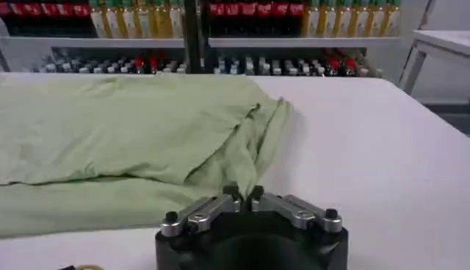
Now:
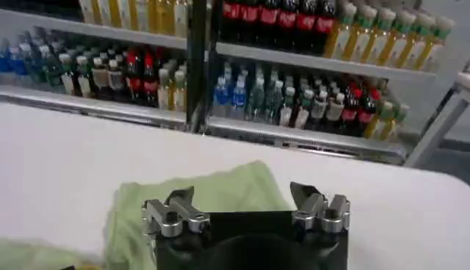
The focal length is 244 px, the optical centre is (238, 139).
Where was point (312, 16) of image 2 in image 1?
[285, 3]
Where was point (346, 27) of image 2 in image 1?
[315, 8]
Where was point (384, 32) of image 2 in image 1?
[347, 8]
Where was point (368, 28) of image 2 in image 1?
[333, 7]
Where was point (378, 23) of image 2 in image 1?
[341, 1]
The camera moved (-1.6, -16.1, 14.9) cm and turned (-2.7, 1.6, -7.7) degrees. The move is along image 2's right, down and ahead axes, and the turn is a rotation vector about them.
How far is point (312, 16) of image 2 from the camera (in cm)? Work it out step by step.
In image 1: (285, 3)
Lens distortion: small
Corrected for the turn = (285, 3) rotated by (2.7, -1.6, 7.7) degrees = (298, -4)
Disparity in y = -4 - 16 = -20 px
Pixels from centre = -4 - 139 = -143 px
Depth = (focal length · move down - pixels from centre · move ahead) / disparity = (244 · (-16.1) - (-143) · 14.9) / (-20) = (-3928.4 - (-2130.7)) / (-20) = -1797.7 / (-20) = 89.9 cm
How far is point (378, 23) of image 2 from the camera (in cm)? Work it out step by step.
In image 1: (341, 1)
Lens distortion: small
Corrected for the turn = (341, 1) rotated by (2.7, -1.6, 7.7) degrees = (354, 2)
Disparity in x = 354 - 378 = -24 px
Pixels from centre = 354 - 238 = 116 px
Depth = (focal length · move right - pixels from centre · move ahead) / disparity = (244 · (-1.6) - 116 · 14.9) / (-24) = (-390.4 - 1728.4) / (-24) = -2118.8 / (-24) = 88.3 cm
